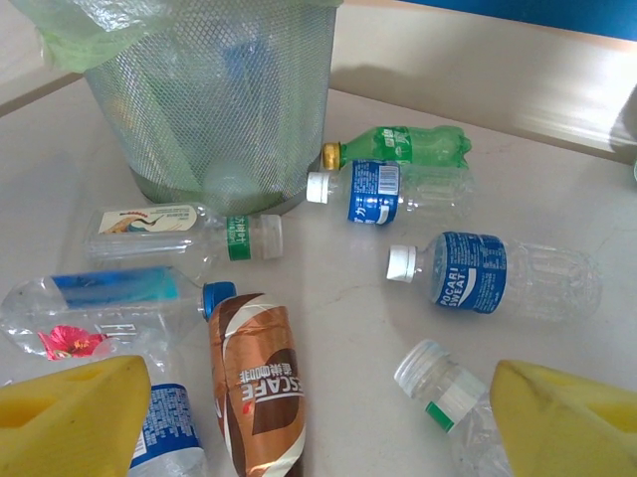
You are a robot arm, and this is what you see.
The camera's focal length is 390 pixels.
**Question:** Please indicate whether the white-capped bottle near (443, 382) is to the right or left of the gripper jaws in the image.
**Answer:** right

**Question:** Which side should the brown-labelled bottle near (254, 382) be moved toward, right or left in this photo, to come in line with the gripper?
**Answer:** right

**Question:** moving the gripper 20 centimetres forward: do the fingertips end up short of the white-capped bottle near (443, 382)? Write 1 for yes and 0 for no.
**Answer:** 0

